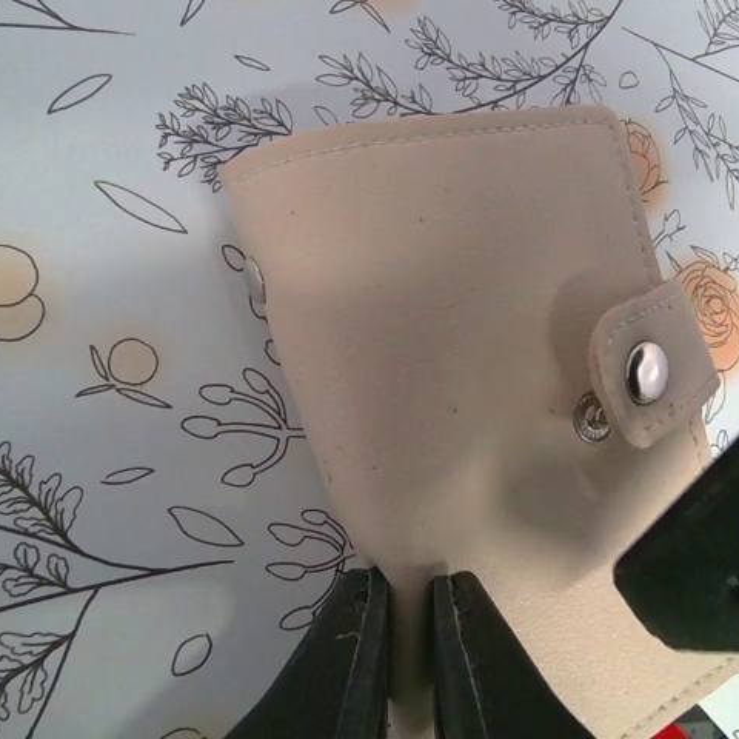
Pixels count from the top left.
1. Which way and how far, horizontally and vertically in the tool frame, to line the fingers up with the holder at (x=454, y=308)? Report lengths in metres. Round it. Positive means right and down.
(0.01, -0.04)
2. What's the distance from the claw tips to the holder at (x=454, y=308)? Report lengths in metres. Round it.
0.04
